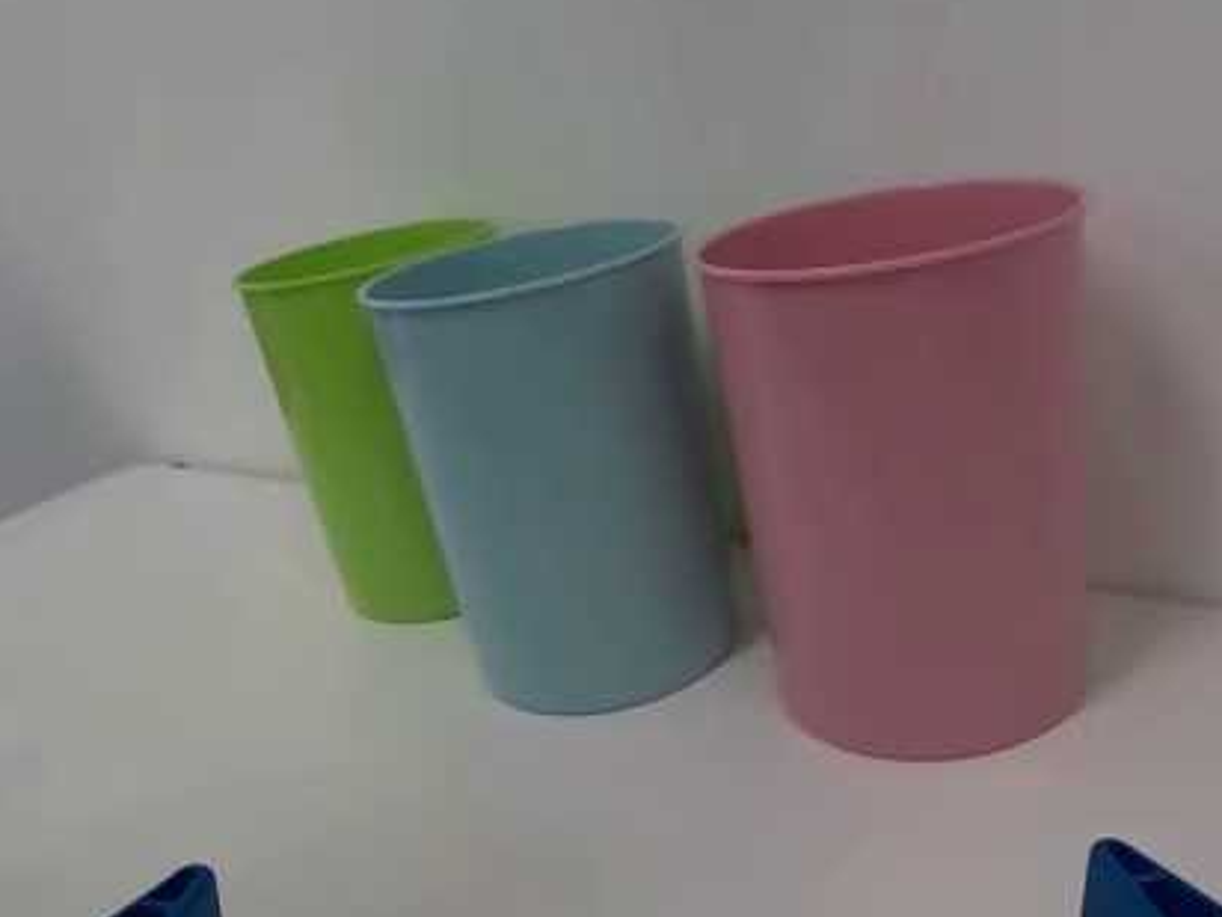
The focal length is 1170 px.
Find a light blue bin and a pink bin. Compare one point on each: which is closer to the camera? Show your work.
Light blue bin: at (556, 434), depth ≈ 53.6 cm
Pink bin: at (909, 425), depth ≈ 44.2 cm
Compare the depths: 44.2 < 53.6
Closer to the camera: pink bin
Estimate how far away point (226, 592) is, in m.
0.84
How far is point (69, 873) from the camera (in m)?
0.56
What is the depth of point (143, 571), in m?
0.92
